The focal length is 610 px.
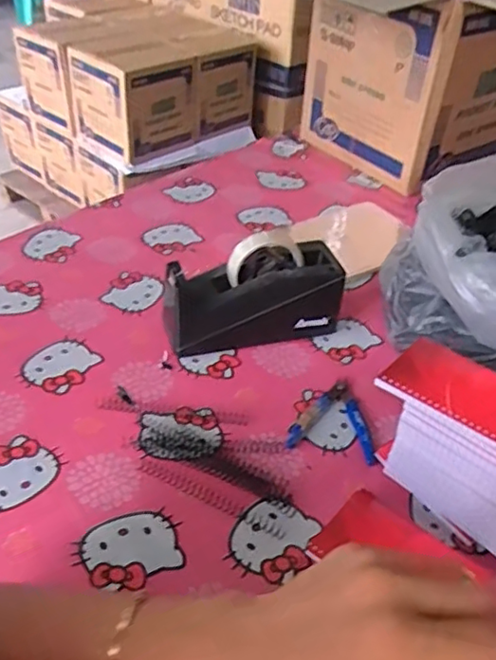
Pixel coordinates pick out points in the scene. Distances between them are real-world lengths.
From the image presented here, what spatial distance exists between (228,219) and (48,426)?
501 millimetres

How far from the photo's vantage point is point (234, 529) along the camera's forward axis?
0.530 meters

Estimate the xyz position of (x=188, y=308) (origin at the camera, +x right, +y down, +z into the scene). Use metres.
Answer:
(-0.065, -0.023, 0.681)

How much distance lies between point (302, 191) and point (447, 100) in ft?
0.890

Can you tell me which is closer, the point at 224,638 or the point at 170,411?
the point at 224,638

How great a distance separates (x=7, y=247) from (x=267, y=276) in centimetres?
41.8

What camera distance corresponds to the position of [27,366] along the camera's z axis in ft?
2.247

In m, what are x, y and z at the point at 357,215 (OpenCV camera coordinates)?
(0.185, -0.192, 1.059)

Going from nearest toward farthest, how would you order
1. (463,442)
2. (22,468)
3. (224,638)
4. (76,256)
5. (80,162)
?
(224,638), (463,442), (22,468), (76,256), (80,162)

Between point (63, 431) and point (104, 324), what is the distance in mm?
189

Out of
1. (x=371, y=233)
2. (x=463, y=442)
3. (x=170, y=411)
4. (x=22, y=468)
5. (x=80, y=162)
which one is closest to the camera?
(x=463, y=442)

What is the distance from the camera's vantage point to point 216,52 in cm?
261.4

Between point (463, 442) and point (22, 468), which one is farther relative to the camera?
point (22, 468)

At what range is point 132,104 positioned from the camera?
88.85 inches

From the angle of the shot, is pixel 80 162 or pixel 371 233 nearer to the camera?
pixel 371 233

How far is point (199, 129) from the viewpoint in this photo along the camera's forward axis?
2563 millimetres

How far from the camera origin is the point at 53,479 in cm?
56.7

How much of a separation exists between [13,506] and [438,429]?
382 mm

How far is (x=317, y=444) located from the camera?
2.034ft

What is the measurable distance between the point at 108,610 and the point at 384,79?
0.985 m

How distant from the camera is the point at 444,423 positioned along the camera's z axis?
19.60 inches

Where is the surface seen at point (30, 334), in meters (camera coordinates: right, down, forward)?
(-0.257, 0.007, 0.739)

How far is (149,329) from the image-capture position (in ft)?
2.461
